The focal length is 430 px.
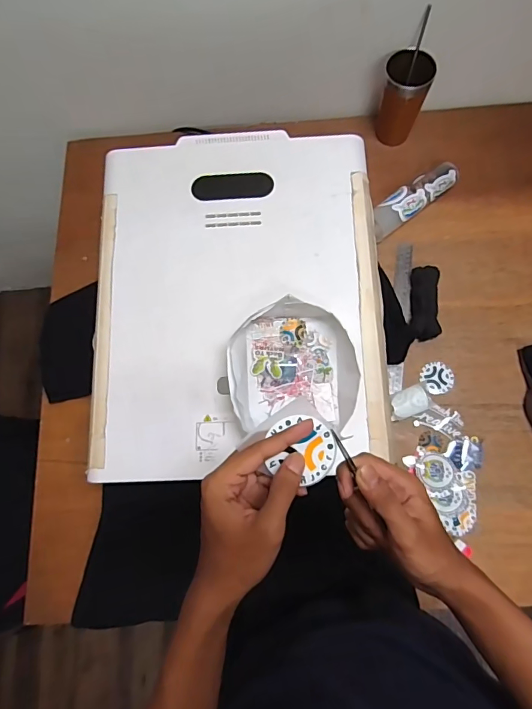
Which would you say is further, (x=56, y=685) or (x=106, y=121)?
(x=56, y=685)

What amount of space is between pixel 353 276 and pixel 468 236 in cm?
33.8

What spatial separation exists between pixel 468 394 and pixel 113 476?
1.874 feet

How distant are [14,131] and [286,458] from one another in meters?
1.984

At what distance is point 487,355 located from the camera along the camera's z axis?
73.5 centimetres

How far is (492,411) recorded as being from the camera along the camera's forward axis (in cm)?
72.1

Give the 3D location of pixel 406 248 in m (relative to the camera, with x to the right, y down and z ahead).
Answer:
(0.258, -0.196, 0.795)

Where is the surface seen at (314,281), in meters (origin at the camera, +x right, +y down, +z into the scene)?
(0.068, -0.102, 0.608)

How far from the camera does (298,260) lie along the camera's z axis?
24.25 inches

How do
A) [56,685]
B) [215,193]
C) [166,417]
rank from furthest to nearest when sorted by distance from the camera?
[56,685]
[215,193]
[166,417]

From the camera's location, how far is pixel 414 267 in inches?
30.75

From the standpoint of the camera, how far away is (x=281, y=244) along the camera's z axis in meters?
0.623

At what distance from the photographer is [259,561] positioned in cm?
32.6

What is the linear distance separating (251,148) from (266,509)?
0.551 m

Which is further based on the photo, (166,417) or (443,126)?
(443,126)

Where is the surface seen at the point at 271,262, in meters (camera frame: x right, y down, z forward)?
(0.007, -0.131, 0.616)

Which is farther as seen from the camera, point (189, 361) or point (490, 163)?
point (490, 163)

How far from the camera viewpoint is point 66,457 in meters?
0.727

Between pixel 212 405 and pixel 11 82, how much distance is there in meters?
1.826

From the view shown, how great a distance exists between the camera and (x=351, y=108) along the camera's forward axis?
0.932m

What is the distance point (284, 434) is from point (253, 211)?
1.319 feet

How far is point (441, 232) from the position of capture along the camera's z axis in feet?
2.646

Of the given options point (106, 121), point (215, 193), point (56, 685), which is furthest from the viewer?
point (56, 685)
